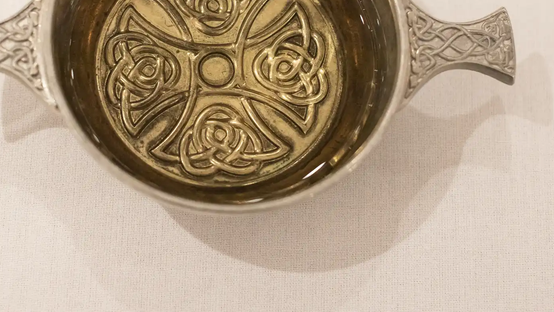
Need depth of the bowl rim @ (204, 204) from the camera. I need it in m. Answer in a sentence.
The estimated depth of the bowl rim @ (204, 204) from the camera is 0.221 meters.
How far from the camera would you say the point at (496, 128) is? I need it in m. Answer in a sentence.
Judging by eye, the point at (496, 128) is 0.279 meters from the camera.
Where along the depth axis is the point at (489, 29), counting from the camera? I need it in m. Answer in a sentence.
The depth at the point at (489, 29) is 0.249 meters.
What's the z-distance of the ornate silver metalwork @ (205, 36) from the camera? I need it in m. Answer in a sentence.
The depth at the ornate silver metalwork @ (205, 36) is 0.274 meters.
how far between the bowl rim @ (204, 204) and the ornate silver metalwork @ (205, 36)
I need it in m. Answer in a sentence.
Measured point to point, the bowl rim @ (204, 204) and the ornate silver metalwork @ (205, 36) are 0.069 meters apart.
